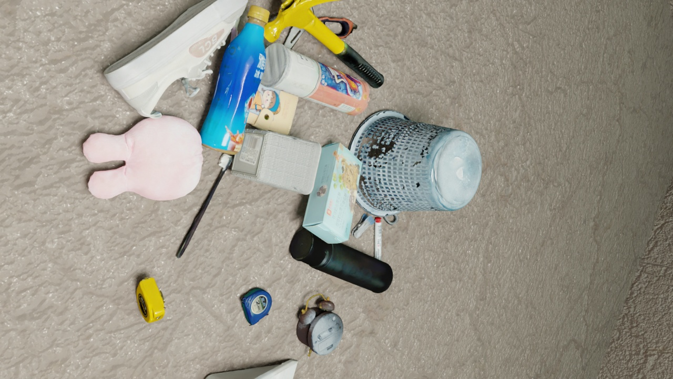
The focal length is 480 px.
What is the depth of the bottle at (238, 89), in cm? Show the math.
Edge pixels: (260, 7), (217, 150)
Actual size across the line of sight ≈ 22.4 cm
Size in pixels = √((260 − 217)² + (150 − 7)²) = 149 px
Depth = focal length × actual size / size in pixels = 480 × 22.4 / 149 = 72.2 cm
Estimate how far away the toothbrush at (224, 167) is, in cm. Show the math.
Edge pixels: (228, 154), (176, 257)
Actual size across the line of sight ≈ 18.2 cm
Size in pixels = √((228 − 176)² + (257 − 154)²) = 115 px
Depth = focal length × actual size / size in pixels = 480 × 18.2 / 115 = 76.0 cm
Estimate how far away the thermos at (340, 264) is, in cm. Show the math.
Edge pixels: (290, 241), (391, 281)
Actual size across the line of sight ≈ 21.5 cm
Size in pixels = √((391 − 290)² + (281 − 241)²) = 109 px
Depth = focal length × actual size / size in pixels = 480 × 21.5 / 109 = 94.7 cm
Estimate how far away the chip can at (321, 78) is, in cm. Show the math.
Edge pixels: (265, 62), (369, 97)
Actual size across the line of sight ≈ 18.9 cm
Size in pixels = √((369 − 265)² + (97 − 62)²) = 110 px
Depth = focal length × actual size / size in pixels = 480 × 18.9 / 110 = 82.5 cm
